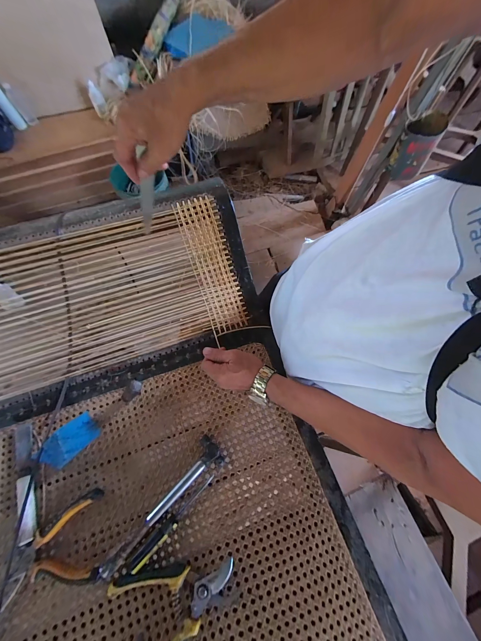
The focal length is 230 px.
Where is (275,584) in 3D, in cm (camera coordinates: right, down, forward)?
(5.4, 40.9, 36.2)

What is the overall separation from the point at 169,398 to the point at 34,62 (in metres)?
1.882

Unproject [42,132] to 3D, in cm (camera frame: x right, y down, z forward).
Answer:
(-113.3, -107.5, 134.1)

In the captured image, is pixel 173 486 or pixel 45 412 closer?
pixel 173 486

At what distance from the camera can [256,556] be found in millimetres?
380

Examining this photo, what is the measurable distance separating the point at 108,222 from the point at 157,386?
0.351 metres

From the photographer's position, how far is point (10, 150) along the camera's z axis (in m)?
1.292

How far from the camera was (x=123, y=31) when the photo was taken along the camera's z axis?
141.0 centimetres

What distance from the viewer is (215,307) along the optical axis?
54.0 centimetres

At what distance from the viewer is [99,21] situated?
46.22 inches

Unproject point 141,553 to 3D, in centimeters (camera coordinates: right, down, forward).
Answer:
(-15.5, 36.4, 36.7)

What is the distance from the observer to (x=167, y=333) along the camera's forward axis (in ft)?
1.712

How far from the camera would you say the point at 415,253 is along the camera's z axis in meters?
0.214

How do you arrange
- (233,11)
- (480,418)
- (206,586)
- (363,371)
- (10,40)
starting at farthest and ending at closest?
1. (233,11)
2. (10,40)
3. (206,586)
4. (363,371)
5. (480,418)

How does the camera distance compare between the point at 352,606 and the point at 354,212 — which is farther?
the point at 354,212

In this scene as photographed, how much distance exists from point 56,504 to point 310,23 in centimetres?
74.3

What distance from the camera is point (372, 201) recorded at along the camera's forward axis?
136.6 centimetres

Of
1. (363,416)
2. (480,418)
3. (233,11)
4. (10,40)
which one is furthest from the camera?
(233,11)

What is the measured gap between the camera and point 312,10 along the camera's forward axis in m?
0.233

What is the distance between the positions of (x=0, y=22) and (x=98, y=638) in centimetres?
218.3

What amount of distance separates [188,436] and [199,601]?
0.222 m

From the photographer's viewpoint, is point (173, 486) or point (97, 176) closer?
point (173, 486)

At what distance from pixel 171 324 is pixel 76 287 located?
0.205 meters
